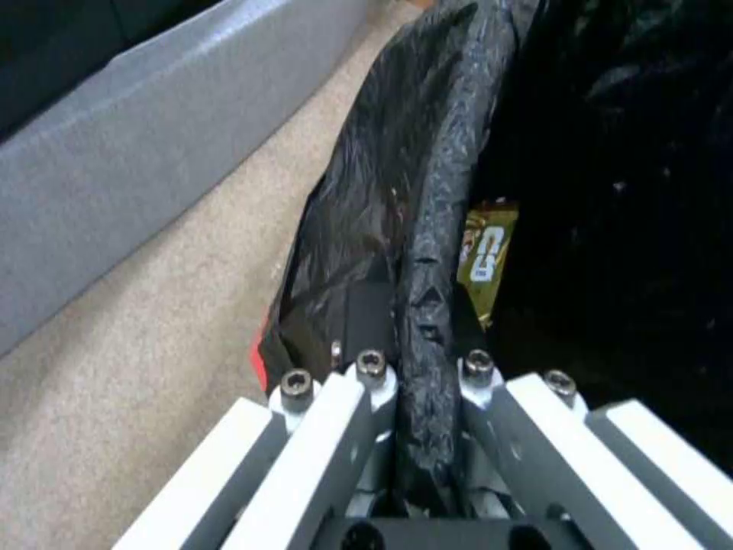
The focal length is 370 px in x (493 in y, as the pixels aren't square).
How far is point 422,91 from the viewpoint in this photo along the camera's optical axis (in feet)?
0.42

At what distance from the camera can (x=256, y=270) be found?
1.746 ft

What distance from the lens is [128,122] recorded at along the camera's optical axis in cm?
43.5

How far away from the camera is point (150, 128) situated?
1.512 ft

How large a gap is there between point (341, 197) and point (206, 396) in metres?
0.37

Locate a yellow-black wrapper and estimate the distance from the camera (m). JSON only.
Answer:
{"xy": [485, 257], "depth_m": 0.236}

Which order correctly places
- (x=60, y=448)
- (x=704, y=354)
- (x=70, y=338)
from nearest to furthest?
(x=704, y=354), (x=60, y=448), (x=70, y=338)

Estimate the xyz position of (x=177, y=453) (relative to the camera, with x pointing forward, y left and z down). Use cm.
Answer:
(41.1, 21.1, 14.9)

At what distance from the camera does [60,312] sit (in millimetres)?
471

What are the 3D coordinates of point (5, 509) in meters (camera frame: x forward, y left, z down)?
(0.371, 0.364, 0.177)

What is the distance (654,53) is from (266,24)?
0.50 meters

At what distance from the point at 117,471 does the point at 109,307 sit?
169mm

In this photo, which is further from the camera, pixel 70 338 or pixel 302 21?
pixel 302 21

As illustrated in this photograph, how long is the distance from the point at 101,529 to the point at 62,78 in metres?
0.35

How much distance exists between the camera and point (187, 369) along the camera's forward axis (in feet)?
1.49

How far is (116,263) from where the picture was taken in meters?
0.51

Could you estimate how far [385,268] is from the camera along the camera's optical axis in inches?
4.95

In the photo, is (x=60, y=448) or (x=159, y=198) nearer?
(x=60, y=448)
